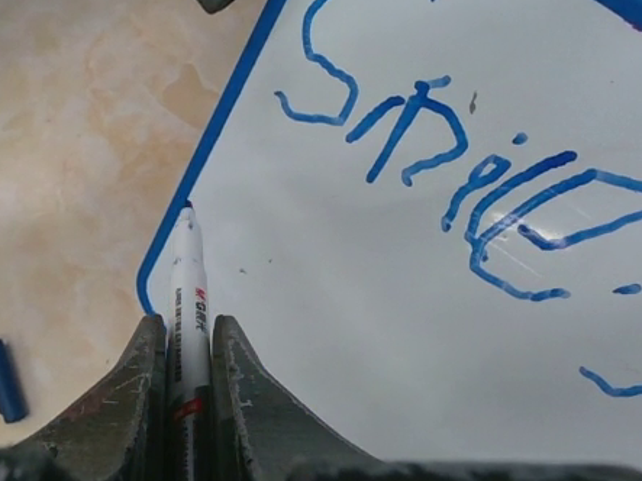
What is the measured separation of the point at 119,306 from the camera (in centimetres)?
31.5

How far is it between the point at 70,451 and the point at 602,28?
0.552 feet

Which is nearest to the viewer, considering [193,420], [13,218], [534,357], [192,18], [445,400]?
[193,420]

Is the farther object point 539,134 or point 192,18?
point 192,18

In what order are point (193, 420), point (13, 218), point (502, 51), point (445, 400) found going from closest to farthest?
point (193, 420) < point (502, 51) < point (445, 400) < point (13, 218)

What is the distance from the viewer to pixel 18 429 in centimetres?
29.2

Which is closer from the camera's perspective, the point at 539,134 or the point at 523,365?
the point at 539,134

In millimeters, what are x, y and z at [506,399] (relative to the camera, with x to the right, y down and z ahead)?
(61, 54, 224)

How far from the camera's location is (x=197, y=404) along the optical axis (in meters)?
0.099

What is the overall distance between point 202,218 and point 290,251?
0.042m

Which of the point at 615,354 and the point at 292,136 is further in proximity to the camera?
the point at 292,136

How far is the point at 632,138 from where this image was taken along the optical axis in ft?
0.596

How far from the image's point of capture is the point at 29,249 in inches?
12.58

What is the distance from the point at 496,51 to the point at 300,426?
0.142 metres

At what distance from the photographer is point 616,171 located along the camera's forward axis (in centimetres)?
18.6

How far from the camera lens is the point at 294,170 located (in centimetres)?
23.1

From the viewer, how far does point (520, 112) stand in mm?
192

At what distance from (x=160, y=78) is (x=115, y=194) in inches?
2.94

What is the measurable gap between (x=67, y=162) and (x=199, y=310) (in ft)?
0.774

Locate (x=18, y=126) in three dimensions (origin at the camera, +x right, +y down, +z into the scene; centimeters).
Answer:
(-17.5, -6.6, 33.9)

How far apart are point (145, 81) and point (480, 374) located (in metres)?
0.244

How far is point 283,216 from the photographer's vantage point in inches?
9.47

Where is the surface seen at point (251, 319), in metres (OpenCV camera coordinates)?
(-0.030, 0.034, 0.266)
